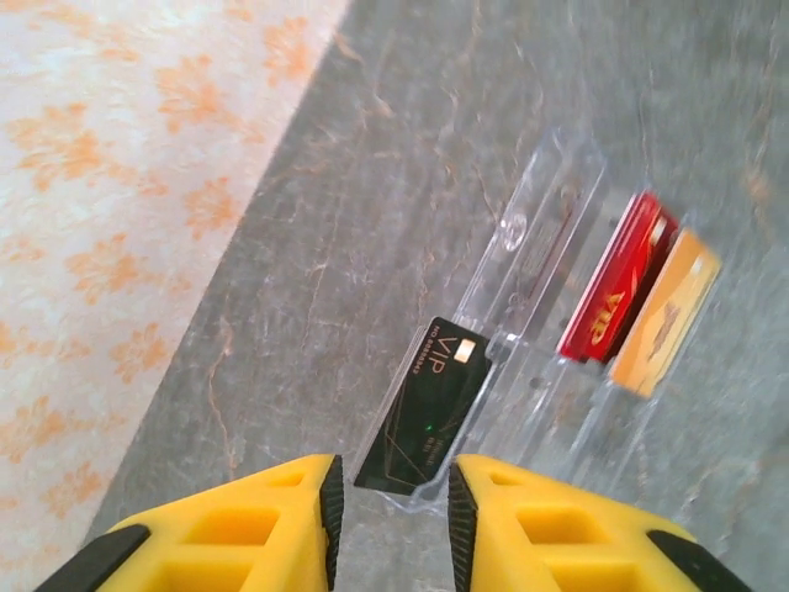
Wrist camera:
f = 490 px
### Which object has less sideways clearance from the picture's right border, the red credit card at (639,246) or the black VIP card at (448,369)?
the red credit card

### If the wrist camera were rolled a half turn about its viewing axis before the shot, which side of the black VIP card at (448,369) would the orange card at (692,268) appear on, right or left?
left

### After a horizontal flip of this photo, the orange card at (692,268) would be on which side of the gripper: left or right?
left

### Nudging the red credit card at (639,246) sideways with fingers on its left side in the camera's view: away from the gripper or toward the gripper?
away from the gripper

